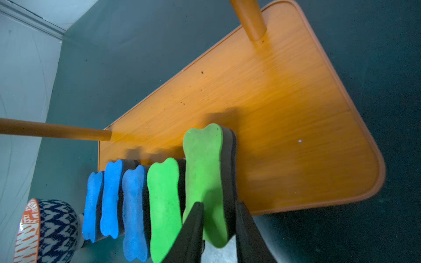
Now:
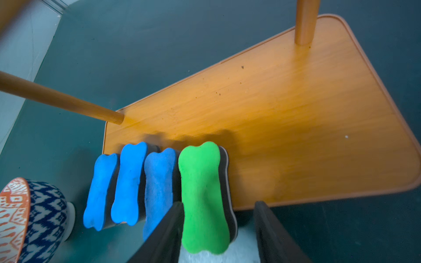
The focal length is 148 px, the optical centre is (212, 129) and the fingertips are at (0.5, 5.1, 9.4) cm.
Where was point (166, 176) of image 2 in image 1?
[138, 193]
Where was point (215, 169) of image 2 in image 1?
[175, 186]
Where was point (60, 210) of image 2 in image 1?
[68, 223]
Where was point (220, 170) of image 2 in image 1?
[179, 186]
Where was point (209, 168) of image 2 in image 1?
[171, 185]
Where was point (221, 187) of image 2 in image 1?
[180, 204]
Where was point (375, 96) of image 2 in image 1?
[329, 91]
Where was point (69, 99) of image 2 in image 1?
[59, 128]
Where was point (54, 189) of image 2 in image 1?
[62, 205]
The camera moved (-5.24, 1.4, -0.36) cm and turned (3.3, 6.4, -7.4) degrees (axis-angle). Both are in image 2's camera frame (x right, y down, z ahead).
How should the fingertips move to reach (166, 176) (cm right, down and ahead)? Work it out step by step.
Same point in image 1: (138, 193)
Lens distortion: small
Corrected for the turn = (138, 193) rotated by (-3.3, -6.4, 7.4) degrees = (104, 196)
Shift in x = 104 − 166 = -62 px
Pixels from centre = 104 − 212 = -108 px
Depth = (focal length × move right − pixels from centre × move ahead) / shift = (148 × (-5.24) − (-108) × (-0.36)) / (-62) = (-775.52 − 38.88) / (-62) = -814.4 / (-62) = 13.1 cm
Right of the camera ≈ -4.0 cm
Down from the camera ≈ 3.9 cm
From the fingertips = (right, down, depth) − fingertips = (-4.0, 3.9, 13.1) − (0.5, 5.1, 9.4) = (-4.5, -1.2, 3.7) cm
If I closed now, would that point be between the fingertips? no
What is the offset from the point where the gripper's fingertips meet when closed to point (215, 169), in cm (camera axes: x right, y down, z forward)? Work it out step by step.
Same point in image 1: (175, 186)
Lens distortion: small
Corrected for the turn = (175, 186) rotated by (-3.3, -6.4, 7.4) degrees = (148, 192)
Shift in x = 148 − 215 = -67 px
Pixels from centre = 148 − 212 = -64 px
Depth = (focal length × move right − pixels from centre × move ahead) / shift = (148 × (-5.24) − (-64) × (-0.36)) / (-67) = (-775.52 − 23.04) / (-67) = -798.56 / (-67) = 11.9 cm
Right of the camera ≈ 0.3 cm
Down from the camera ≈ 3.0 cm
From the fingertips = (right, down, depth) − fingertips = (0.3, 3.0, 11.9) − (0.5, 5.1, 9.4) = (-0.2, -2.1, 2.5) cm
If I closed now, would that point be between the fingertips? no
